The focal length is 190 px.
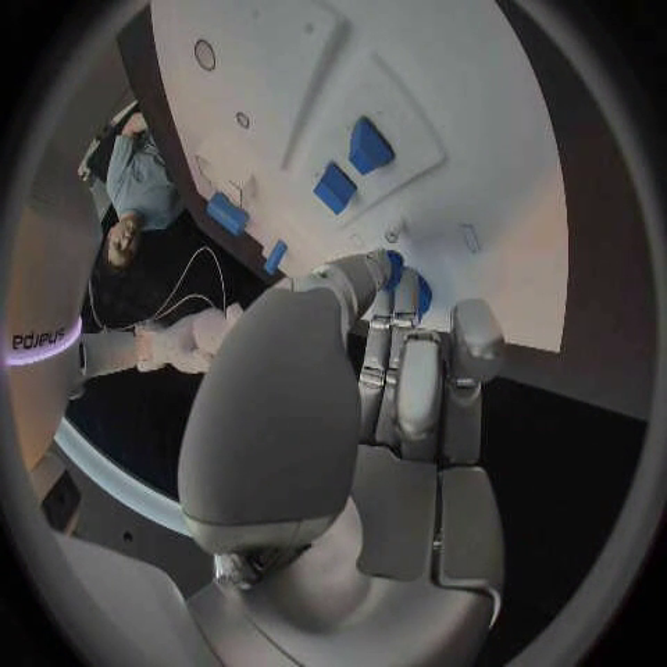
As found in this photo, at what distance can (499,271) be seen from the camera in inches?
3.84

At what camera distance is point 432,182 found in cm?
8.4

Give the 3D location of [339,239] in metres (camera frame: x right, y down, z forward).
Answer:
(0.004, -0.079, 0.186)

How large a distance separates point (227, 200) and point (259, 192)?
3.46 inches

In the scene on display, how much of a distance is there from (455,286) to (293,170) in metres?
0.157

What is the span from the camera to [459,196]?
0.080m

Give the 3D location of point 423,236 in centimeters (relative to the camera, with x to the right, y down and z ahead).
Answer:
(6.4, -5.7, 12.2)

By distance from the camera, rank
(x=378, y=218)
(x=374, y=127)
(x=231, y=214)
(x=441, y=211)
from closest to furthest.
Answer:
(x=374, y=127)
(x=441, y=211)
(x=378, y=218)
(x=231, y=214)

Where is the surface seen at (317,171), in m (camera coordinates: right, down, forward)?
(-0.013, -0.095, 0.117)

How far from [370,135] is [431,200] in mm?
49

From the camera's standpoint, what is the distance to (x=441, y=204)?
9.2 cm

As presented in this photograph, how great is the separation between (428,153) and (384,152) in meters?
0.022

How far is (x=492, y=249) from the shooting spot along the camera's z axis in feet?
0.294

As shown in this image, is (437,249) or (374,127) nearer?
(374,127)

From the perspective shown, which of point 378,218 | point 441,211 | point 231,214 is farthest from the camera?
point 231,214

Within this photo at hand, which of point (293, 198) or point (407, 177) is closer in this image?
point (407, 177)

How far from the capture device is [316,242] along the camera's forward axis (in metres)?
0.217

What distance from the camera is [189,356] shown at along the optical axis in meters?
0.361

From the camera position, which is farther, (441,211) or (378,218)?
(378,218)

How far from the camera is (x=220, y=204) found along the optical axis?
22.5 cm

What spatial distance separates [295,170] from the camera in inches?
5.15

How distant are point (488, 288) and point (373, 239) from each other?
0.335ft
